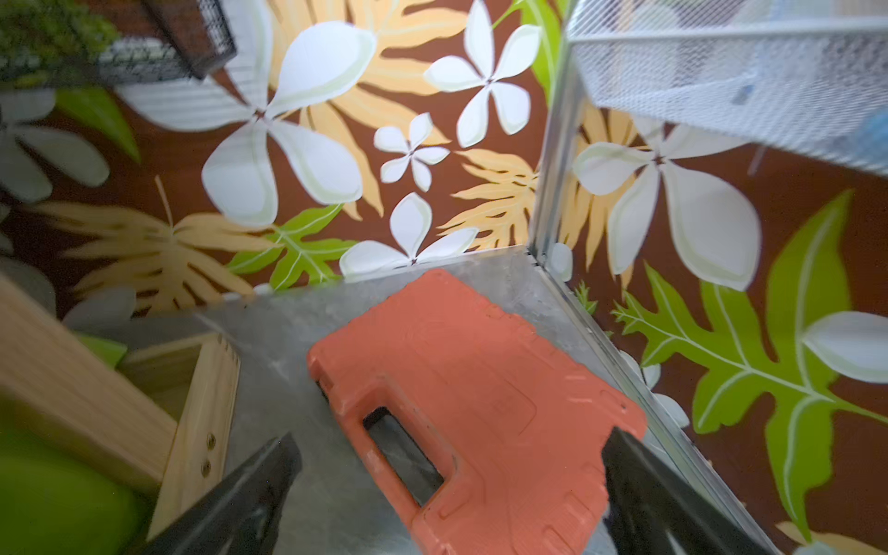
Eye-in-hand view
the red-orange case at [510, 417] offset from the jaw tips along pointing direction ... 0.119 metres
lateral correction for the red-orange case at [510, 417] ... right
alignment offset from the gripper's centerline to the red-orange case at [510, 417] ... right: 0.050 metres; down: 0.122 metres
